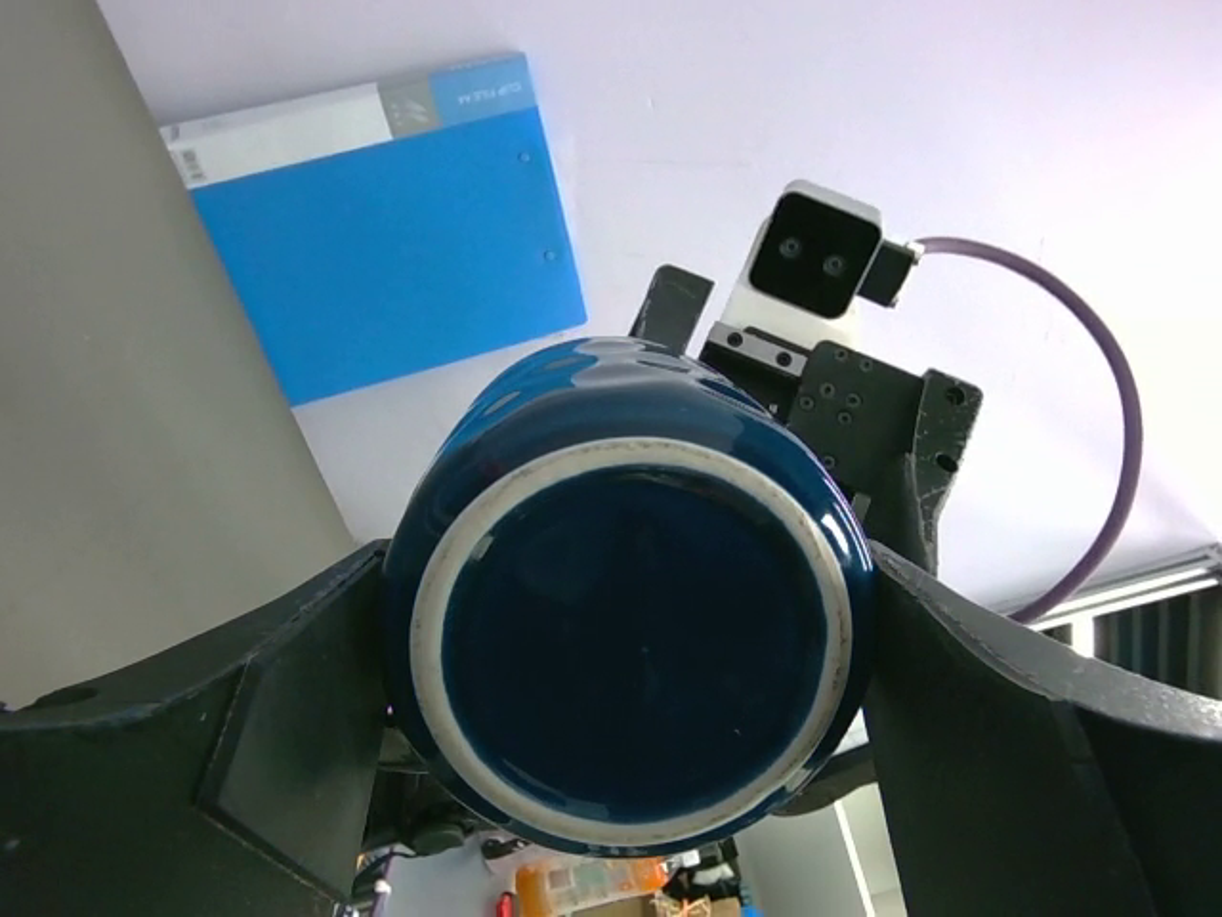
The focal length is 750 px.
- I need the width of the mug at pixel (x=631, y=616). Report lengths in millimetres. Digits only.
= 79
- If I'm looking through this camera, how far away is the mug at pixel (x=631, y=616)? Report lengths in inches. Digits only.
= 4.6
